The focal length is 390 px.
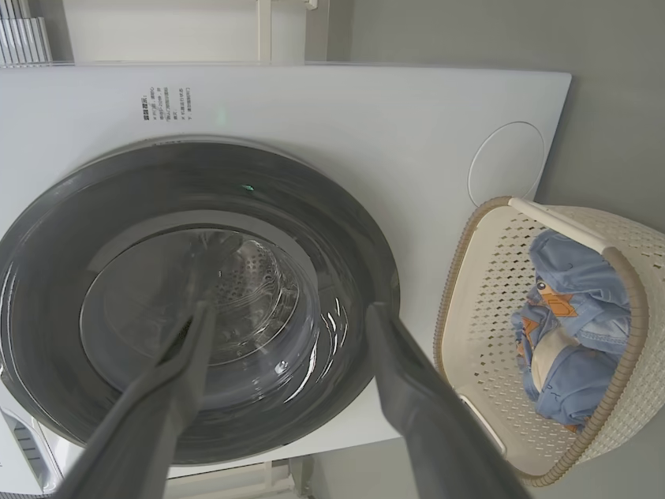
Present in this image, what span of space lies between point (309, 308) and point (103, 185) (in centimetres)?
29.5

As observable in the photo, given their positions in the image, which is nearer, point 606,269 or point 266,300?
point 606,269

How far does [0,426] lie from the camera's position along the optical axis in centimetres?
42.4

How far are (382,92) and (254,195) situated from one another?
16.8 cm

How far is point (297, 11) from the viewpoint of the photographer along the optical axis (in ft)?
3.466

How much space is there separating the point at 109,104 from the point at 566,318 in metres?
0.468

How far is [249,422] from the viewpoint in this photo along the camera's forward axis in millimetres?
528

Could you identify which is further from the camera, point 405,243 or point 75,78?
point 405,243

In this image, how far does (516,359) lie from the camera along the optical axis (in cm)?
56.7

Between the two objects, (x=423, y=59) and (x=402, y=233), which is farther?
(x=423, y=59)

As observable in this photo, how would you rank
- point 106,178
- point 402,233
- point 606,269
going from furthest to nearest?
point 402,233 → point 606,269 → point 106,178

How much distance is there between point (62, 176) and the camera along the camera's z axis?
33.2cm

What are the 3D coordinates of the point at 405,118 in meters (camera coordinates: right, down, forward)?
(0.076, -0.138, 0.423)

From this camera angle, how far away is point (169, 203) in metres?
0.344

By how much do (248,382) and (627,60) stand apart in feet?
1.900

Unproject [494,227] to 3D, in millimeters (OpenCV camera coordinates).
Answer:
(188, -25, 485)

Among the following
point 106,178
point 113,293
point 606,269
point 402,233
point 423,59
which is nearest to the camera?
point 106,178

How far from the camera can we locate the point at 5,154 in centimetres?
30.7

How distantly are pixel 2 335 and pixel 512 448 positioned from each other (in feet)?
1.857

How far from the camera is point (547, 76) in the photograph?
0.463m

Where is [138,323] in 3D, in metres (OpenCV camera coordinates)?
(-0.247, 0.095, 0.462)

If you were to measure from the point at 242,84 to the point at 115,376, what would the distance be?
38.6cm

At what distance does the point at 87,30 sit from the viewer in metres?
0.892
